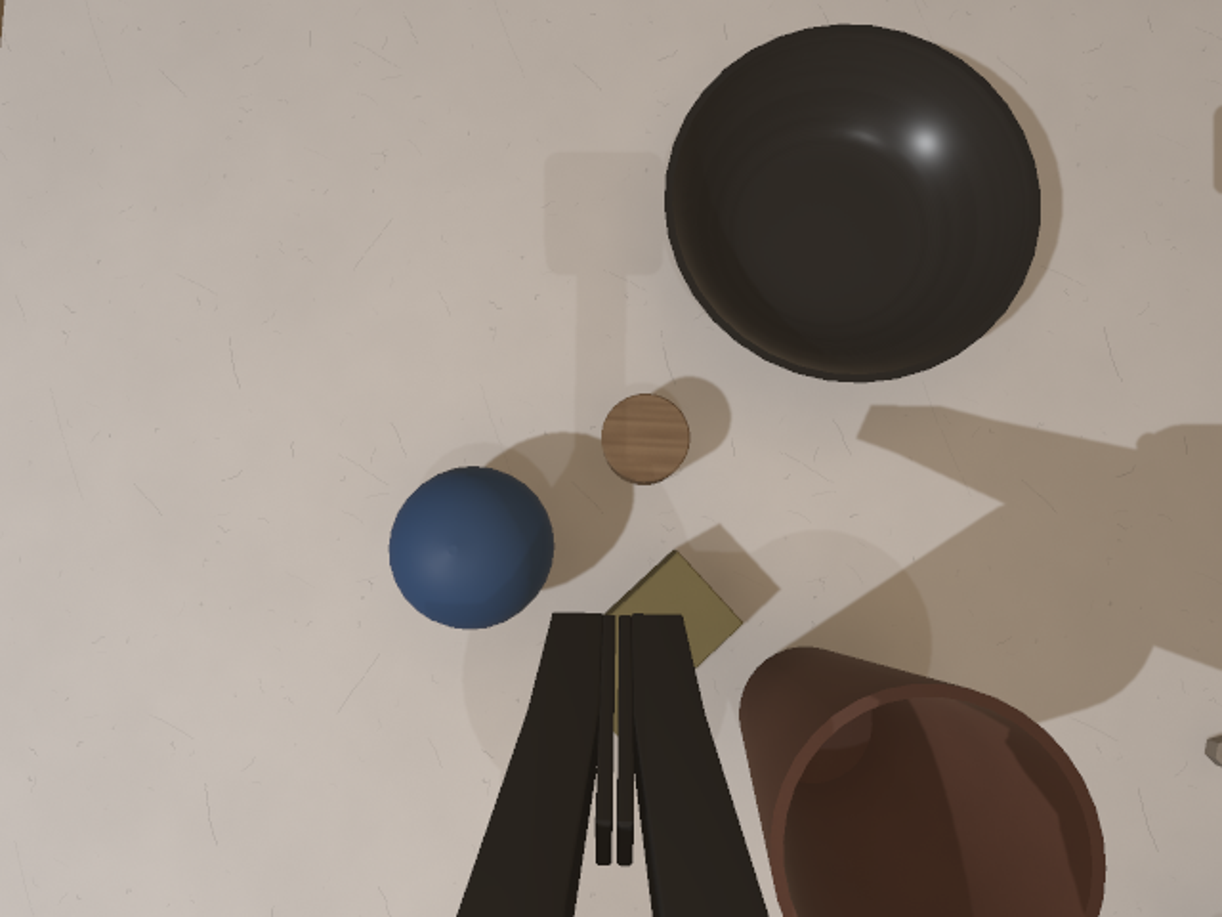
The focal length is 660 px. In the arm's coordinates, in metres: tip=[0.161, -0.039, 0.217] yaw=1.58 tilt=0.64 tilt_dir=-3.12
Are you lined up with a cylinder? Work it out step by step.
Cylinder: at (644, 438)
Where the gripper would land if lowered vertically: (620, 577)
Offset right in the picture ≈ 0.008 m
Offset up in the picture ≈ 0.052 m
Picture right, in the arm's axes = (cos(yaw), sin(yaw)) = (cos(1.58), sin(1.58)) = (-0.009, 1.000)
Picture up, in the arm's axes = (-sin(yaw), cos(yaw)) = (-1.000, -0.009)
Move = offset right × picture right + offset up × picture up = 0.008 × (-0.009, 1.000) + 0.052 × (-1.000, -0.009) = (-0.052, 0.008) m
Target = tip + move = (0.161, -0.039) + (-0.052, 0.008) = (0.109, -0.031) m
Distance to move = √((-0.052)² + 0.008²) = 0.053 m
Lined up (within 0.02 m)? 0.053 ≥ 0.02, so no
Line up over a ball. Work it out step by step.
Ball: at (470, 547)
Where the gripper would land if lowered vertically: (620, 577)
Offset right in the picture ≈ -0.046 m
Offset up in the picture ≈ 0.012 m
Picture right, in the arm's axes = (cos(yaw), sin(yaw)) = (cos(1.58), sin(1.58)) = (-0.009, 1.000)
Picture up, in the arm's axes = (-sin(yaw), cos(yaw)) = (-1.000, -0.009)
Move = offset right × picture right + offset up × picture up = -0.046 × (-0.009, 1.000) + 0.012 × (-1.000, -0.009) = (-0.012, -0.046) m
Target = tip + move = (0.161, -0.039) + (-0.012, -0.046) = (0.149, -0.085) m
Distance to move = √((-0.012)² + (-0.046)²) = 0.048 m
Lined up before moving (within 0.02 m)? 0.048 ≥ 0.02, so no
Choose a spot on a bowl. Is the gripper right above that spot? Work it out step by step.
Bowl: at (852, 203)
Where the gripper would land if lowered vertically: (620, 577)
Offset right in the picture ≈ 0.091 m
Offset up in the picture ≈ 0.151 m
Picture right, in the arm's axes = (cos(yaw), sin(yaw)) = (cos(1.58), sin(1.58)) = (-0.009, 1.000)
Picture up, in the arm's axes = (-sin(yaw), cos(yaw)) = (-1.000, -0.009)
Move = offset right × picture right + offset up × picture up = 0.091 × (-0.009, 1.000) + 0.151 × (-1.000, -0.009) = (-0.152, 0.090) m
Target = tip + move = (0.161, -0.039) + (-0.152, 0.090) = (0.009, 0.051) m
Distance to move = √((-0.152)² + 0.090²) = 0.177 m
Lined up (within 0.02 m)? 0.177 ≥ 0.02, so no
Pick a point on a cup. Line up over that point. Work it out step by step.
Cup: at (913, 797)
Where the gripper would land if lowered vertically: (620, 577)
Offset right in the picture ≈ 0.096 m
Offset up in the picture ≈ -0.065 m
Picture right, in the arm's axes = (cos(yaw), sin(yaw)) = (cos(1.58), sin(1.58)) = (-0.009, 1.000)
Picture up, in the arm's axes = (-sin(yaw), cos(yaw)) = (-1.000, -0.009)
Move = offset right × picture right + offset up × picture up = 0.096 × (-0.009, 1.000) + (-0.065) × (-1.000, -0.009) = (0.064, 0.097) m
Target = tip + move = (0.161, -0.039) + (0.064, 0.097) = (0.225, 0.058) m
Distance to move = √(0.064² + 0.097²) = 0.116 m
Lined up before moving (within 0.02 m)? 0.116 ≥ 0.02, so no
